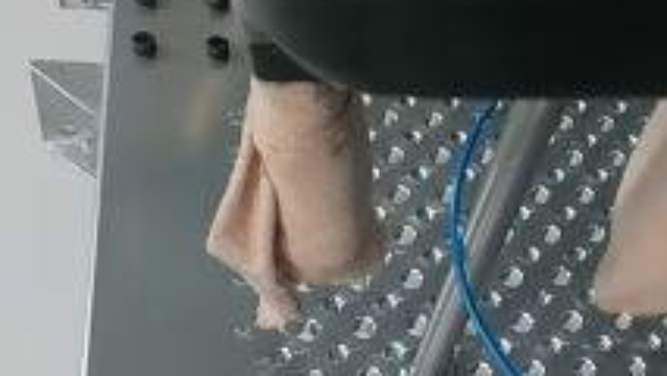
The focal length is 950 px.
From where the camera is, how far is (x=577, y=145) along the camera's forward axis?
1.343 feet

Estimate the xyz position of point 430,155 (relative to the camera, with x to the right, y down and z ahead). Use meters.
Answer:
(0.041, -0.014, 0.397)

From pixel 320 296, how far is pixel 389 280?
0.088ft

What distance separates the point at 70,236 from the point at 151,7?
0.369 ft

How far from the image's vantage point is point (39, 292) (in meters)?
0.35

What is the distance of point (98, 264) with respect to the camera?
13.78 inches

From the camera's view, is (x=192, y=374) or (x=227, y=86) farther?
(x=227, y=86)

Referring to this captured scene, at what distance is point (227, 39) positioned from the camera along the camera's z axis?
41.7 centimetres

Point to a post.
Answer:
[515, 170]

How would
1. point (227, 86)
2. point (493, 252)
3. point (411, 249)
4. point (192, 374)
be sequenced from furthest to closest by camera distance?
point (227, 86)
point (411, 249)
point (192, 374)
point (493, 252)

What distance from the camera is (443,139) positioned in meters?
0.40

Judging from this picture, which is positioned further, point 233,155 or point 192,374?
point 233,155

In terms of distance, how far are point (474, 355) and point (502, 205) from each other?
0.11 m

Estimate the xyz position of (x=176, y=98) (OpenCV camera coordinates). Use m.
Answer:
(-0.063, -0.037, 0.400)

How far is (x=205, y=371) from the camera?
1.080ft

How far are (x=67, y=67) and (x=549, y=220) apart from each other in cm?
21.4

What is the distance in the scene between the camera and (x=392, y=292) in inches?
13.98

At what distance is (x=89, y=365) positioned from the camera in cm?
32.7
